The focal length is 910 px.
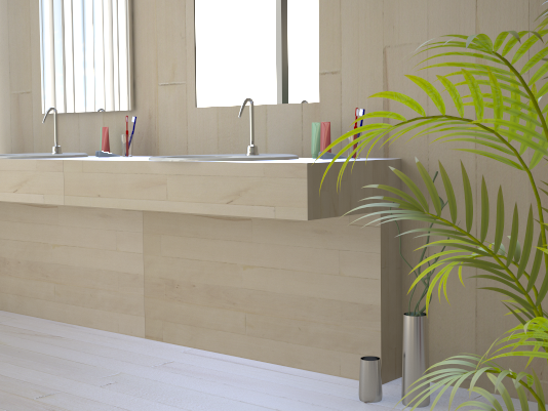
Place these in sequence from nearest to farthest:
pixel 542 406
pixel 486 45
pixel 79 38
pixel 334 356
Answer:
pixel 486 45, pixel 542 406, pixel 334 356, pixel 79 38

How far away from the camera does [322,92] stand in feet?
11.0

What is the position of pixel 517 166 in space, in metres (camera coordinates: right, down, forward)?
(0.42, -0.07, 1.57)

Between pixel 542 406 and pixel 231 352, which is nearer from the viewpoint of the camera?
pixel 542 406

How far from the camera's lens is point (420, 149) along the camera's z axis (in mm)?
3108

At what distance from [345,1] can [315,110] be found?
1.36 ft

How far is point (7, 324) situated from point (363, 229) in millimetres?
1966

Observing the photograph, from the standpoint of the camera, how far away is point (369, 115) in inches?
56.1

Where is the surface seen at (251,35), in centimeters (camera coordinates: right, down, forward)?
(-9, -67, 358)

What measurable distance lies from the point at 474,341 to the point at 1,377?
5.51 ft

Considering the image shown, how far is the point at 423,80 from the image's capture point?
1.42 metres

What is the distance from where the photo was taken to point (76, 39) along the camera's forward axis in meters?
4.25

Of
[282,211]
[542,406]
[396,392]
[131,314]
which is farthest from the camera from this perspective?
[131,314]

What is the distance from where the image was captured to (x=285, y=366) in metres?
3.39

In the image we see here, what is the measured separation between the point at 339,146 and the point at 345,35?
0.40 m

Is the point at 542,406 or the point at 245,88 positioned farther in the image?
the point at 245,88

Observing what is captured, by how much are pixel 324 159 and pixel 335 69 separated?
40 cm

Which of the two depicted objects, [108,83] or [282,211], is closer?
[282,211]

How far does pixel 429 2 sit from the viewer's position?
10.00 ft

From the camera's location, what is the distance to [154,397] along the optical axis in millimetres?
3020

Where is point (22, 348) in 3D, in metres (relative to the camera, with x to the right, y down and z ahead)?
(-1.03, 0.59, 3.75)

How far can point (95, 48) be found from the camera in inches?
164

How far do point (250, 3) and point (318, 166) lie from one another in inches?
41.3
